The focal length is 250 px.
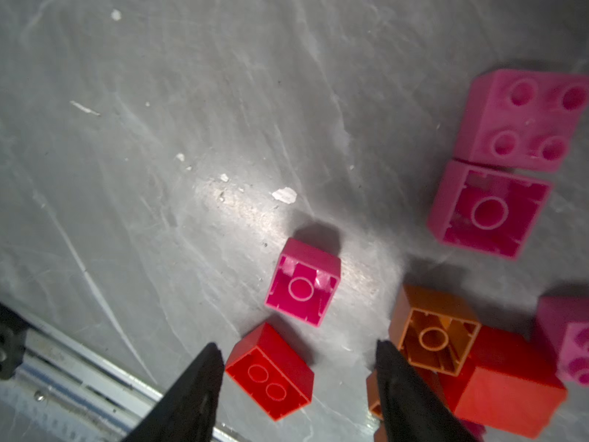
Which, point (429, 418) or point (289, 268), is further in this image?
point (289, 268)

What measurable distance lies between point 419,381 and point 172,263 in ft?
0.49

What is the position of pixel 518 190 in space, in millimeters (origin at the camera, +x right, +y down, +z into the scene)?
(94, -12, 106)

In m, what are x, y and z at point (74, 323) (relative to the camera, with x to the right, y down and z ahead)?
(-0.178, 0.077, 0.197)

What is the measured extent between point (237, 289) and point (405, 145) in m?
0.12

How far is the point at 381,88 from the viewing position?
0.374ft

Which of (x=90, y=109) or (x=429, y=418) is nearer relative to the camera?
(x=429, y=418)

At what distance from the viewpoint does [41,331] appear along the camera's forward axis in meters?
0.20

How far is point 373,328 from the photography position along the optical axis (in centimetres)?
15.5

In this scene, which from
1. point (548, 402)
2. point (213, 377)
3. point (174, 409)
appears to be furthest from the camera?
point (548, 402)

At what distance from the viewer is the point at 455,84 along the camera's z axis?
109mm

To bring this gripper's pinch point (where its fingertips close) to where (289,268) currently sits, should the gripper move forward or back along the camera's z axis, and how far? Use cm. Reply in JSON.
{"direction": "forward", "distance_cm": 4.3}

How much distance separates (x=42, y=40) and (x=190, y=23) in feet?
0.29

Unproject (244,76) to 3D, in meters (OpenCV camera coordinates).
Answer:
(-0.025, -0.067, 0.121)

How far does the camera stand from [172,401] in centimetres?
6.4

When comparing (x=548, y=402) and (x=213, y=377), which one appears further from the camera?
(x=548, y=402)

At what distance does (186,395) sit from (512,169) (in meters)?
0.15

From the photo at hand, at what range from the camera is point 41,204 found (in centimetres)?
16.5

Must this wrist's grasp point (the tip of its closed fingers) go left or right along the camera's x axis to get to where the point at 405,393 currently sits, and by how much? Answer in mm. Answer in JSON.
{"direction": "right", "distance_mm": 29}

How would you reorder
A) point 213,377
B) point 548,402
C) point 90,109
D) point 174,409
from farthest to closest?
point 90,109
point 548,402
point 213,377
point 174,409

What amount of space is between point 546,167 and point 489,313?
0.08 meters

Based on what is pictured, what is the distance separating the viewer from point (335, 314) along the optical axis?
0.16 m

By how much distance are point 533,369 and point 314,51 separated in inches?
6.77

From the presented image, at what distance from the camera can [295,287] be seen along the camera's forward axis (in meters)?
0.13

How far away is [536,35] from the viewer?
10.1cm

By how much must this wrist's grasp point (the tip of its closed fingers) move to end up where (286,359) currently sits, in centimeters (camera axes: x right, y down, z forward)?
(-0.8, 3.1, 6.0)

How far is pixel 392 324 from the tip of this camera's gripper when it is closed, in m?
0.07
